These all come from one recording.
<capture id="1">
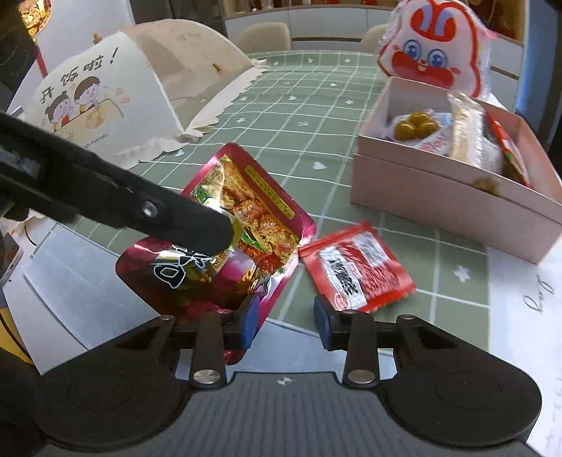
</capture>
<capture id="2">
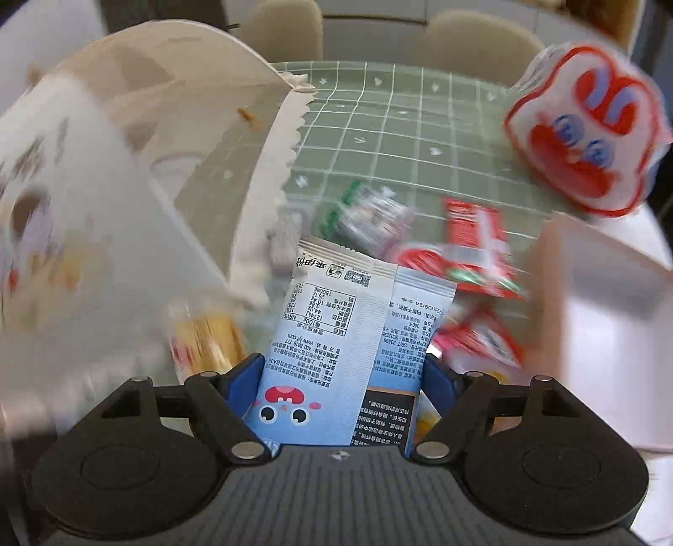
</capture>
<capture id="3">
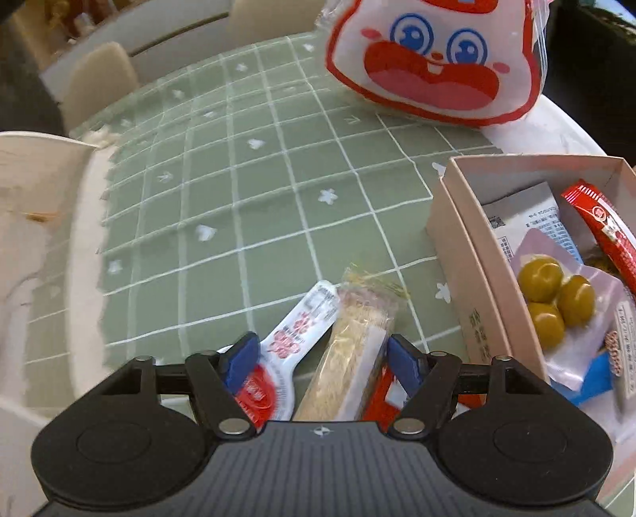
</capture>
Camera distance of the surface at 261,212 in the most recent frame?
Looks like 225 mm.

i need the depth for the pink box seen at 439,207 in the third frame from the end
Close to 181 mm.

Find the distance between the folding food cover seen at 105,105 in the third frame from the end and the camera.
I'd estimate 310 mm.

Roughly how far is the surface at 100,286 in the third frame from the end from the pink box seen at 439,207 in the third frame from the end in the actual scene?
It's about 305 mm.

